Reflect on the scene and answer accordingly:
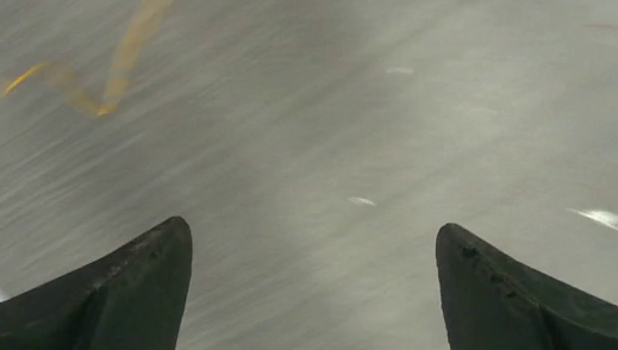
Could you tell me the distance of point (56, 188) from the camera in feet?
0.95

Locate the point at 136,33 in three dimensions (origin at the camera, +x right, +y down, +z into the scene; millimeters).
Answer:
(-87, -72, 261)

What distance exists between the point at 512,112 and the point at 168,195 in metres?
0.18

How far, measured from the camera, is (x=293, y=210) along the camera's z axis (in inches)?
10.80

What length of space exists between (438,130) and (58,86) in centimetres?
19.9

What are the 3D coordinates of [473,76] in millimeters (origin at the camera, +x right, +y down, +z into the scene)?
(79, -47, 246)

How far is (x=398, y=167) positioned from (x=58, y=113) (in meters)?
0.18

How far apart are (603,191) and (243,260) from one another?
0.19 m

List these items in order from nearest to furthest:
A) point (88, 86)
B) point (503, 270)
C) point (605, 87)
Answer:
1. point (503, 270)
2. point (605, 87)
3. point (88, 86)

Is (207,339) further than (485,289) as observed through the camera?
Yes

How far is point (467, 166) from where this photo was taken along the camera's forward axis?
257 millimetres

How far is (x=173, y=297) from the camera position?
0.13 meters

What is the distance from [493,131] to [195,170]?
0.505ft

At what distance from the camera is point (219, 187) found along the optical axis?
0.28 metres

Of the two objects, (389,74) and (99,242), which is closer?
(389,74)

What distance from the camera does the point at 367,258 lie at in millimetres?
276

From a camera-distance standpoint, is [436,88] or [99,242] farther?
[99,242]

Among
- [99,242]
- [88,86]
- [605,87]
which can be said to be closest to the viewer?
[605,87]

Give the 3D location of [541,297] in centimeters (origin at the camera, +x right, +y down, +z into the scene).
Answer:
(4.0, 2.1, 8.7)

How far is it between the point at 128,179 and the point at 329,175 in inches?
4.32

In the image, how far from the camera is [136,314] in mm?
105

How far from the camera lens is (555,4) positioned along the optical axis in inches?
9.17

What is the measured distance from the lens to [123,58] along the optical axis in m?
0.27
